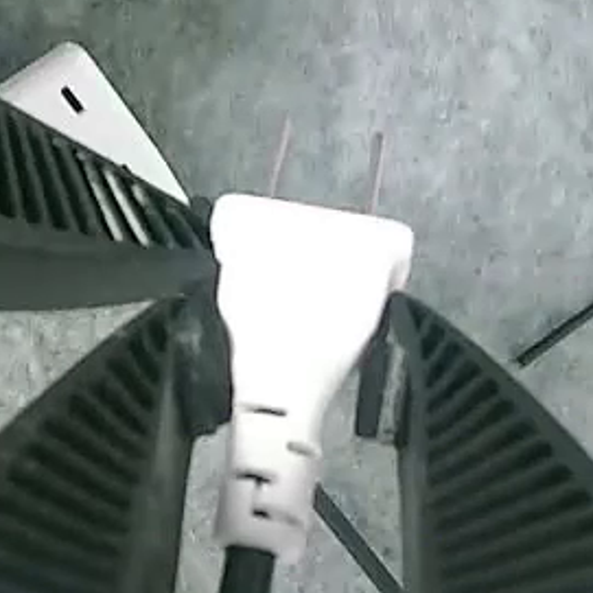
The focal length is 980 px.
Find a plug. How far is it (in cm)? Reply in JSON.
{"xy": [303, 272], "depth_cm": 11.8}
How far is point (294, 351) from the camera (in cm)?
11.4
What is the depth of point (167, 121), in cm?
25.1
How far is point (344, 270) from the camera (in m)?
0.118
